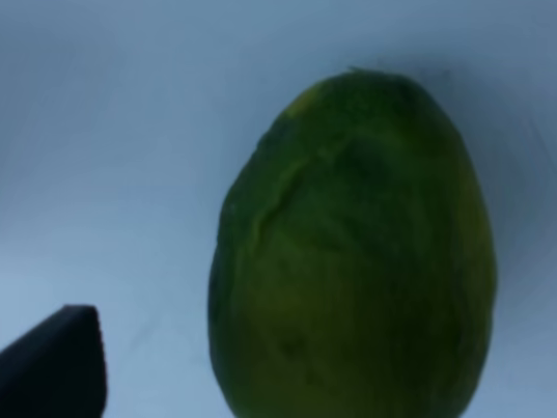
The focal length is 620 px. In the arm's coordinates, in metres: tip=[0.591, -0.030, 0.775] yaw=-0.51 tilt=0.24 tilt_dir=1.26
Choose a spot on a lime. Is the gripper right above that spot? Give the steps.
Lime: at (353, 253)
Where the gripper would land: (339, 333)
Offset right in the image ≈ 0.002 m
Offset up in the image ≈ 0.015 m
Image right, in the arm's axes = (cos(yaw), sin(yaw)) = (cos(-0.51), sin(-0.51)) = (0.873, -0.488)
Image up, in the arm's axes = (-sin(yaw), cos(yaw)) = (0.488, 0.873)
Move = offset right × image right + offset up × image up = 0.002 × (0.873, -0.488) + 0.015 × (0.488, 0.873) = (0.009, 0.012) m
Goal = tip + move = (0.591, -0.030) + (0.009, 0.012) = (0.600, -0.018) m
Distance to move = √(0.009² + 0.012²) = 0.015 m
Lined up (within 0.02 m)? 0.015 < 0.02, so yes
